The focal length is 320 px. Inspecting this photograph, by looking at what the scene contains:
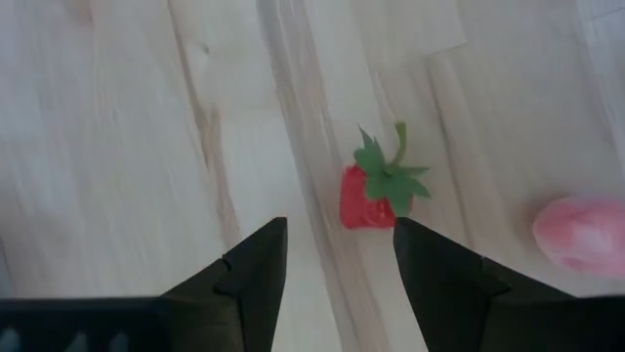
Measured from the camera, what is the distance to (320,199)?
0.156m

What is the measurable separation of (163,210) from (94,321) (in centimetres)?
14.8

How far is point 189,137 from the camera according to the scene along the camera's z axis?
0.169m

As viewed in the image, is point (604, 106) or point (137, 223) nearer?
point (604, 106)

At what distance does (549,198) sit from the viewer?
5.45 inches

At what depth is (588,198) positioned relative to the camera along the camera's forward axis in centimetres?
12.4

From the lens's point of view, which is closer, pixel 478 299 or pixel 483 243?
pixel 478 299

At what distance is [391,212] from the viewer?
138mm

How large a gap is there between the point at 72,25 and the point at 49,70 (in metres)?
0.030

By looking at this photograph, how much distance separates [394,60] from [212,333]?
14.1cm

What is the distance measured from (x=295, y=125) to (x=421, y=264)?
0.097 meters

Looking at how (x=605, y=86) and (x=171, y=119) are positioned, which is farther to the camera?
(x=171, y=119)

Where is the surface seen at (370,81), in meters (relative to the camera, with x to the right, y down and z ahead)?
(0.027, -0.047, 0.153)

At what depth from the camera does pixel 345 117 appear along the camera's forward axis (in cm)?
15.4

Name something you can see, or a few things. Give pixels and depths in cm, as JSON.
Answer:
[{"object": "strawberry", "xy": [374, 198], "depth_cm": 13.7}]

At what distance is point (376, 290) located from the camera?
0.151 metres

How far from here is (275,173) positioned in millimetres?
160

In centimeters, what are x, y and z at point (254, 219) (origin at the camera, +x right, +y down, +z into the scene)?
(-3.1, 2.1, 16.2)
